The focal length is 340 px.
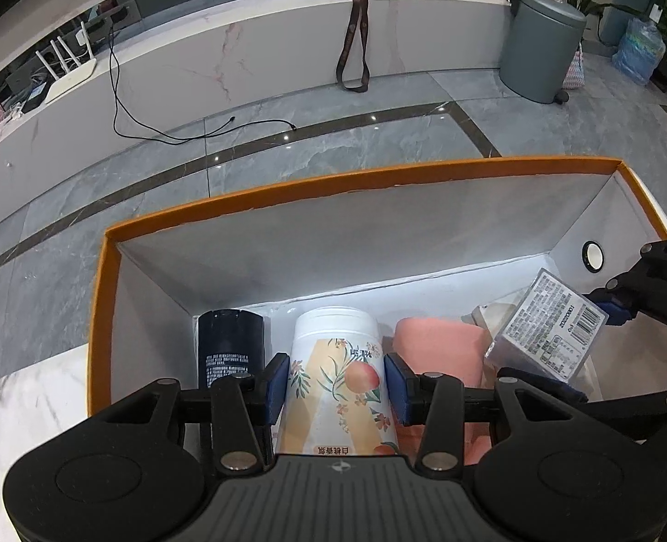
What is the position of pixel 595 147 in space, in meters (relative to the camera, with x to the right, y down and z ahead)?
(0.893, -0.432, 0.861)

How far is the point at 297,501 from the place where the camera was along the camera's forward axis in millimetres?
48

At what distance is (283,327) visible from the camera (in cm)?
22.4

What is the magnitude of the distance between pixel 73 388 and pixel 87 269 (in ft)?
2.271

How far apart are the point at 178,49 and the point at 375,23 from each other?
1.897 ft

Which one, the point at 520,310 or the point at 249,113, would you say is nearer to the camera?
the point at 520,310

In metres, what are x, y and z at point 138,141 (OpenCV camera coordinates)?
(-0.639, -0.427, 0.932)

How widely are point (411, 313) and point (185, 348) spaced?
0.151m

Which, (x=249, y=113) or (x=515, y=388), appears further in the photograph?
(x=249, y=113)

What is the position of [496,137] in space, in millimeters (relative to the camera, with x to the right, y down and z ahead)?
(474, -395, 867)

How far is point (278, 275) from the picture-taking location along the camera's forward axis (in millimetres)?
199

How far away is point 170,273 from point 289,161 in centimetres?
72.8

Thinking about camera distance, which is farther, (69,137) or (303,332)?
(69,137)

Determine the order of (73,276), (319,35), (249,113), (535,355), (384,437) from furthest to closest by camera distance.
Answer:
(249,113), (319,35), (73,276), (535,355), (384,437)

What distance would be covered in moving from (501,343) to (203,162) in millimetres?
919

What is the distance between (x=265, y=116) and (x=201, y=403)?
101.0 cm

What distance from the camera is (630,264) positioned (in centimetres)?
15.2

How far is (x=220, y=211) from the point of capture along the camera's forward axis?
142mm

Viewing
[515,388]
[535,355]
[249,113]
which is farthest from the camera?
[249,113]

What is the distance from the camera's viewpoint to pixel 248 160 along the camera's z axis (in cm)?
85.8

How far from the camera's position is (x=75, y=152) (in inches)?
33.26

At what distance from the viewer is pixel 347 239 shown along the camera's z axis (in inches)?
7.05

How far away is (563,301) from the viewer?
0.132m
